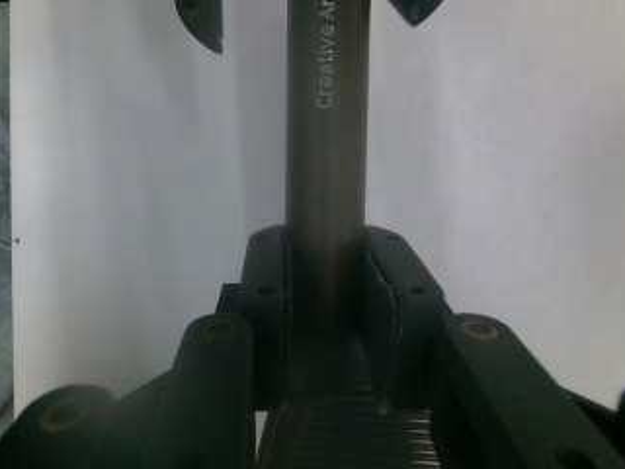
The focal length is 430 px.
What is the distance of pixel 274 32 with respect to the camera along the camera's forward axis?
15.8cm

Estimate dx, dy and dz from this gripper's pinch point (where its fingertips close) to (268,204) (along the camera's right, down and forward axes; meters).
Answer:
(-0.018, -0.017, 0.043)

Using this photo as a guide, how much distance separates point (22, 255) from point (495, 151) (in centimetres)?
17.9

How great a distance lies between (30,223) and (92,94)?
0.176 ft

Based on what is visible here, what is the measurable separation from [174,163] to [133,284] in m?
0.047

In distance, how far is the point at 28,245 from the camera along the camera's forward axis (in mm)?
150

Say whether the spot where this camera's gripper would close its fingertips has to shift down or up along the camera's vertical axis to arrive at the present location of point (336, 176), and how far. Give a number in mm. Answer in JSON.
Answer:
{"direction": "up", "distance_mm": 17}

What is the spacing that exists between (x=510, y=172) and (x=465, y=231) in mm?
27

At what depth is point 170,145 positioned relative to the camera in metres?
0.154

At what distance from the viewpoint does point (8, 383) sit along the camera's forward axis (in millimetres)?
234

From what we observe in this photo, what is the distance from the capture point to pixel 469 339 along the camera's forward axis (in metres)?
0.063

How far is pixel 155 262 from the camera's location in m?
0.152

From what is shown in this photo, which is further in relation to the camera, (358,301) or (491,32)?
(491,32)

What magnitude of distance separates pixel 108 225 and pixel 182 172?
3.4cm

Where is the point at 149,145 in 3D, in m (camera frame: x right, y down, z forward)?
(-0.061, -0.033, 0.154)

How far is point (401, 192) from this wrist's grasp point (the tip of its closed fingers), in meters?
0.059

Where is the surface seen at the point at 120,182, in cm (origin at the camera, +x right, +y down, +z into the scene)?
(-7.2, -1.9, 15.3)

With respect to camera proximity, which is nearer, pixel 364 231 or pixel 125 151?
pixel 364 231

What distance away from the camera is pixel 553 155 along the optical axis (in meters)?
0.162

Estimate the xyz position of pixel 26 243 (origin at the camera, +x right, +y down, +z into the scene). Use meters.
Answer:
(-0.106, 0.003, 0.150)

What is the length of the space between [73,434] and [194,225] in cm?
10.9

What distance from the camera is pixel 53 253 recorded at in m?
0.150

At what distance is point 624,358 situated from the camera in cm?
16.0

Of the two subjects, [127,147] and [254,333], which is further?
[127,147]

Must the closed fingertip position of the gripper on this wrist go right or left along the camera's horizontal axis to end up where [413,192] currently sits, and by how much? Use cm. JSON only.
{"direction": "right", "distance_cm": 3.5}
